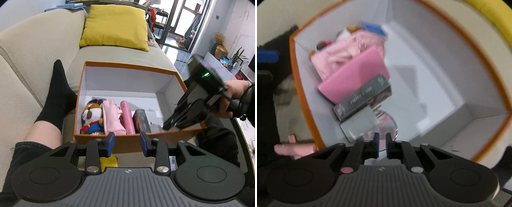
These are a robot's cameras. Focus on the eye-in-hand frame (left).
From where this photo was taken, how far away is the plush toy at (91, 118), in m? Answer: approximately 0.252m
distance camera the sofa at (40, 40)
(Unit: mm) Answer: approximately 271mm
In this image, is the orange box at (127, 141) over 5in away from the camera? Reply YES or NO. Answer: YES
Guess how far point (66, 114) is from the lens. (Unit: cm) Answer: approximately 32.7cm
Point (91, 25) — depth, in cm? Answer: approximately 61.4cm
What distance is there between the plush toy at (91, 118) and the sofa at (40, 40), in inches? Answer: approximately 13.1in
